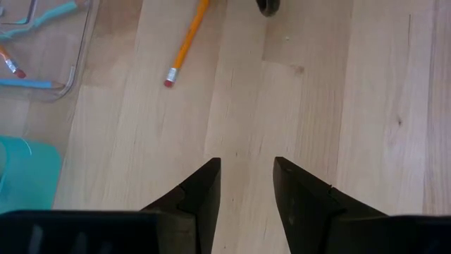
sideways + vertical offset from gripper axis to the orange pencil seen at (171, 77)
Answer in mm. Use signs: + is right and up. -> (-70, 25)
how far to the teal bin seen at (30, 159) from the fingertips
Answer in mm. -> 191
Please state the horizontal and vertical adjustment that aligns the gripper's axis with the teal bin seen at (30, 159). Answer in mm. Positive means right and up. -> (-175, -32)
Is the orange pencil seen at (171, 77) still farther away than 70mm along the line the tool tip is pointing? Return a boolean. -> True
